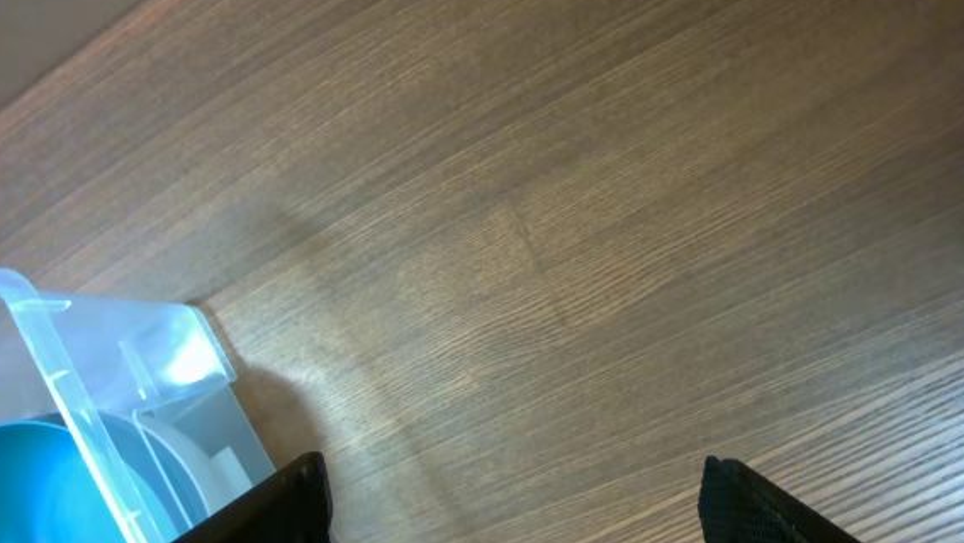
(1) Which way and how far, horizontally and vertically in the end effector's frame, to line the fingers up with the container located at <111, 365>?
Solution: left by 239 mm and down by 103 mm
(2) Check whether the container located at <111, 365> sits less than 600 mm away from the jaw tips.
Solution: yes
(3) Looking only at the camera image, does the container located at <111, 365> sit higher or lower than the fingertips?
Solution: higher
